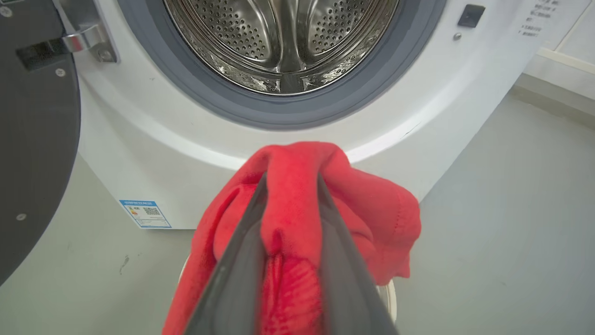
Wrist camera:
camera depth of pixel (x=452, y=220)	62.3 cm
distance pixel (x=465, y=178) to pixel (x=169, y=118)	86.3 cm
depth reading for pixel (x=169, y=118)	32.7 cm
